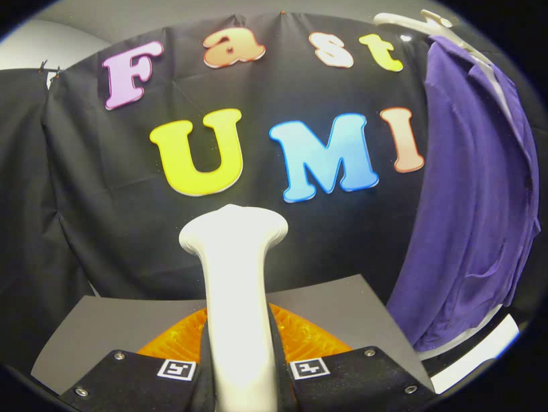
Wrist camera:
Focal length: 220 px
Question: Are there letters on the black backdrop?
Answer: Yes, colorful ones

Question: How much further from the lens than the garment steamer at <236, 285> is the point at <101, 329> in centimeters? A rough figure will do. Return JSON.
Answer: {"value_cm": 10}

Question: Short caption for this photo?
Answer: Gripper holding a white object near hanging clothing

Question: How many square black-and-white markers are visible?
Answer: There are two square markers.

